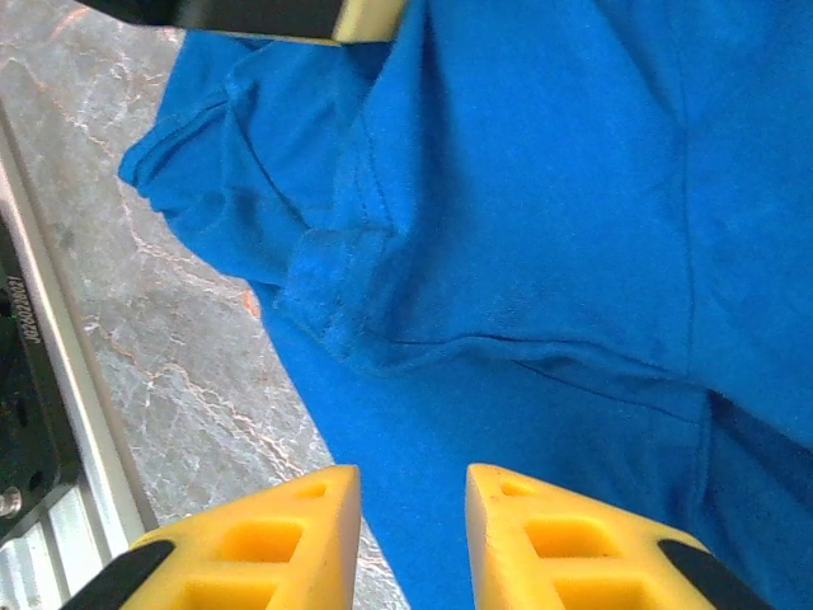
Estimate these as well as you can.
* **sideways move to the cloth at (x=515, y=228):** 2.8 centimeters right
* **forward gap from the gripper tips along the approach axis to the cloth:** 6.2 centimeters
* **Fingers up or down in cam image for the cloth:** up
